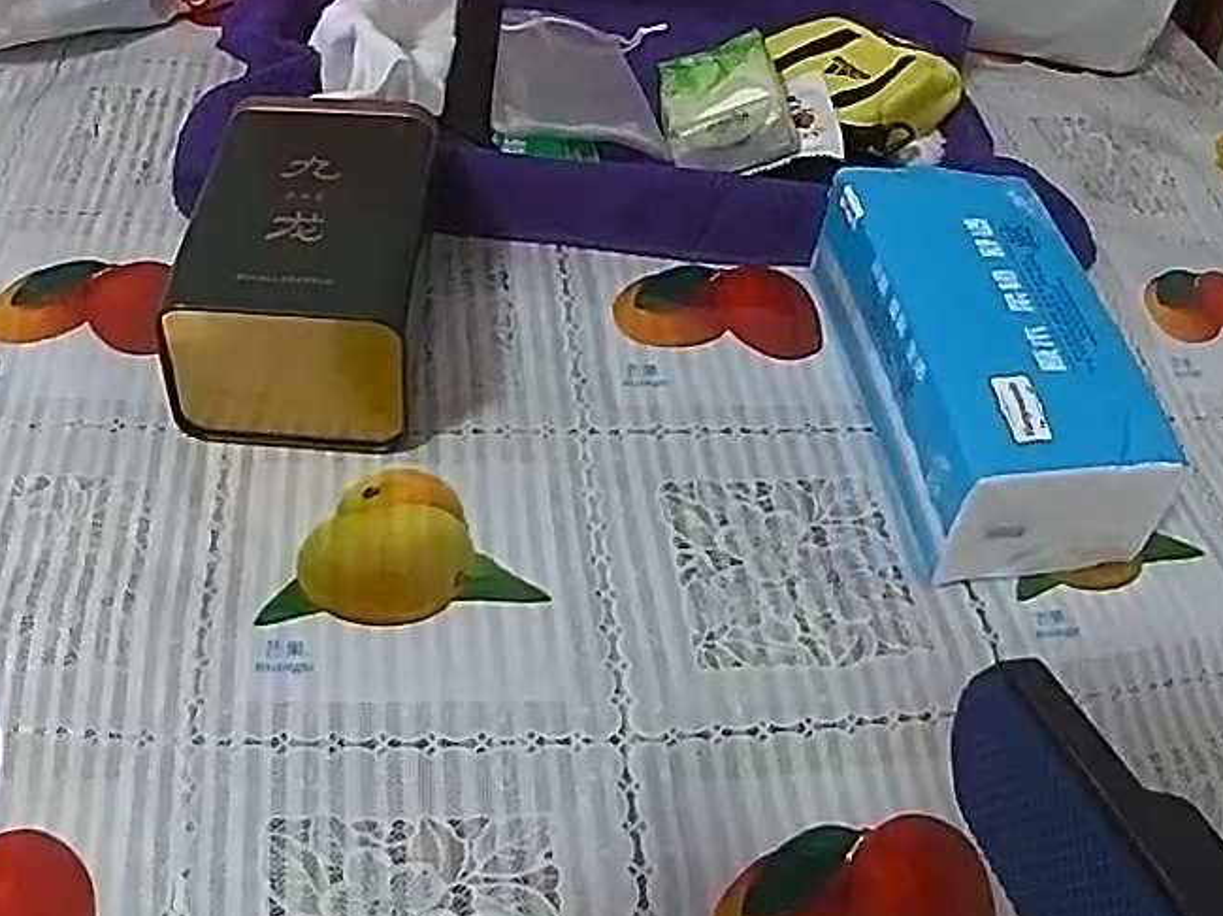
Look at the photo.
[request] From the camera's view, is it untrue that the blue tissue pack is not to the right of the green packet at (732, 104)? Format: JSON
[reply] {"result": "yes"}
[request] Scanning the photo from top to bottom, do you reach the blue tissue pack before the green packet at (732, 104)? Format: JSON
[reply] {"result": "no"}
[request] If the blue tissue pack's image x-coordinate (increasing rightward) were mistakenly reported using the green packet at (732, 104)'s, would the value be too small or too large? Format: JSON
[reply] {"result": "too small"}
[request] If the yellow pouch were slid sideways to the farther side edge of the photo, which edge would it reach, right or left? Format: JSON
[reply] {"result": "left"}
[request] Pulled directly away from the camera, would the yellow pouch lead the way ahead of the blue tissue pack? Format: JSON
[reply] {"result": "yes"}
